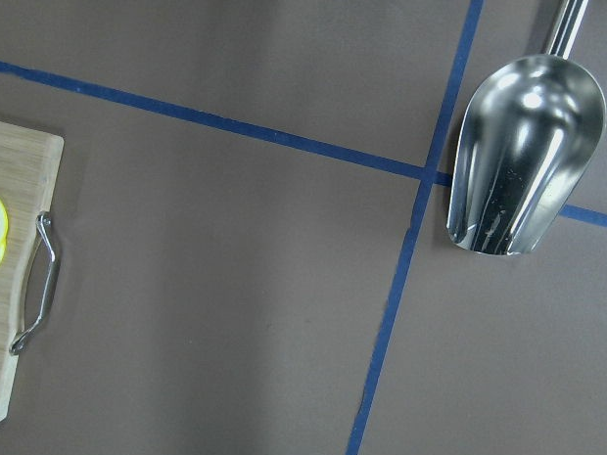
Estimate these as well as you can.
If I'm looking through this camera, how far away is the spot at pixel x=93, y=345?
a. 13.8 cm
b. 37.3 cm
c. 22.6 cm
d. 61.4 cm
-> b. 37.3 cm
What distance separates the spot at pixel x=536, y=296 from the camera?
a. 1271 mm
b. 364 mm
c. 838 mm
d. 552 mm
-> b. 364 mm
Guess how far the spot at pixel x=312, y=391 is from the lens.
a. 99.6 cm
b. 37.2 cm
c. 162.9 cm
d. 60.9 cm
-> b. 37.2 cm
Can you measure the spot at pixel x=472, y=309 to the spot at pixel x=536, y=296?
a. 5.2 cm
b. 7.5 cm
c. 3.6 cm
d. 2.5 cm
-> a. 5.2 cm
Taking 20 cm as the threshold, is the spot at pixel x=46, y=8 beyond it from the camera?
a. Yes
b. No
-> a. Yes
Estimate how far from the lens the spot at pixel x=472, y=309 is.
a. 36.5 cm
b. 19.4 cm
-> a. 36.5 cm
